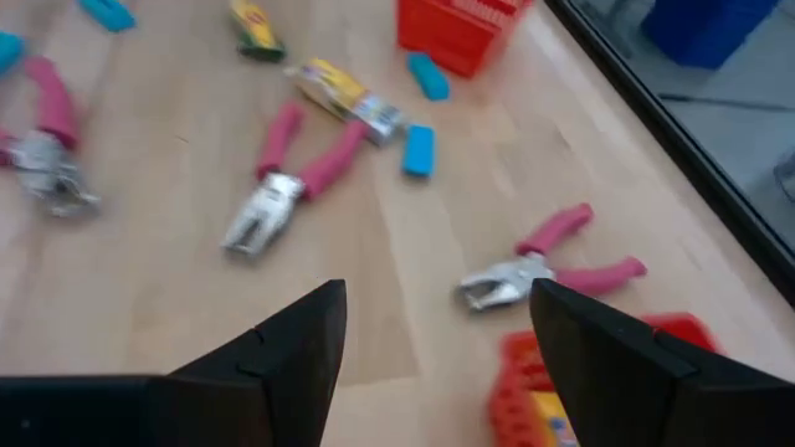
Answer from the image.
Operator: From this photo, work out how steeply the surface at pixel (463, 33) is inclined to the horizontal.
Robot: 77°
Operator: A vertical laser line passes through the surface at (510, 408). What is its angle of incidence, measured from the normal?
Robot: 83°
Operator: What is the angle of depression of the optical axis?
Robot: 50°
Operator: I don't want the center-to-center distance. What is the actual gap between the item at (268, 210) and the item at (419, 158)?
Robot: 3 centimetres
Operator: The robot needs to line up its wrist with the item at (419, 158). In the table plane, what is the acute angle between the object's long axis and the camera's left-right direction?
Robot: 87°
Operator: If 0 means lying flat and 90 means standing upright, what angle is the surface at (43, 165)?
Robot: 6°
